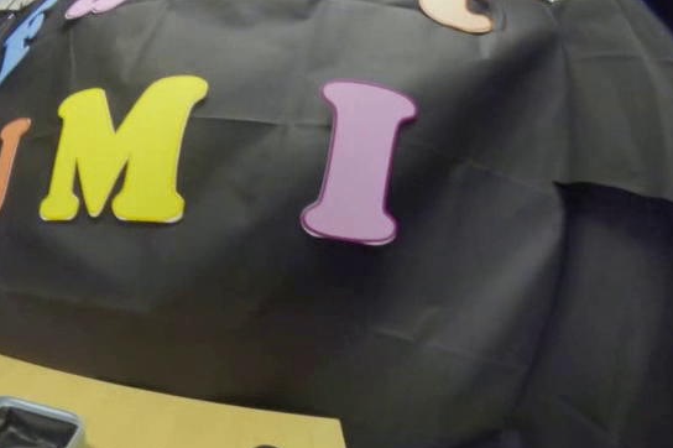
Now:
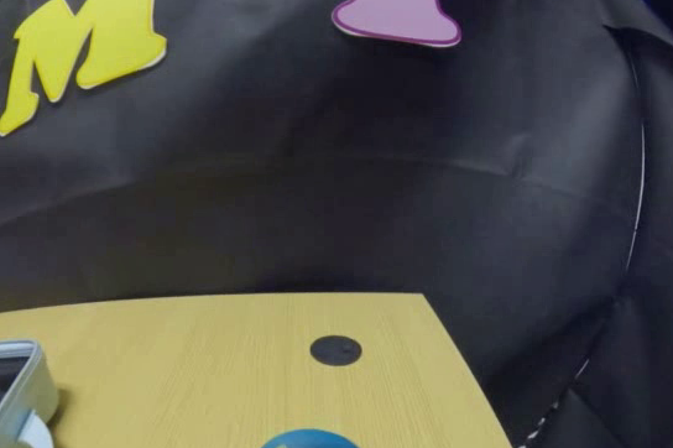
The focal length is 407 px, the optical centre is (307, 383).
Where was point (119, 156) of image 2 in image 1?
[139, 282]
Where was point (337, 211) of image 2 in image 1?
[288, 354]
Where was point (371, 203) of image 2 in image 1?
[314, 351]
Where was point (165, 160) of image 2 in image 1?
[172, 295]
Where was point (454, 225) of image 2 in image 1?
[373, 372]
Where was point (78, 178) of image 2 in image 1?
[105, 290]
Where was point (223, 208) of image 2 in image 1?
[207, 339]
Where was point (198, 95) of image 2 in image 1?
[204, 250]
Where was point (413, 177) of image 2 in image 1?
[348, 335]
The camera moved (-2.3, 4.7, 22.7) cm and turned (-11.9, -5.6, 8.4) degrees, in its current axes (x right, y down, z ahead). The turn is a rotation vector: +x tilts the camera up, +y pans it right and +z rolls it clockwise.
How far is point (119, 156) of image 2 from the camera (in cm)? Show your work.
Same point in image 1: (139, 282)
Lens distortion: too large to triangulate
Depth by eye: about 44.1 cm
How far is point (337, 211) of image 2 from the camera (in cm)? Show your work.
Same point in image 1: (288, 354)
Lens distortion: too large to triangulate
Depth by eye: about 50.8 cm
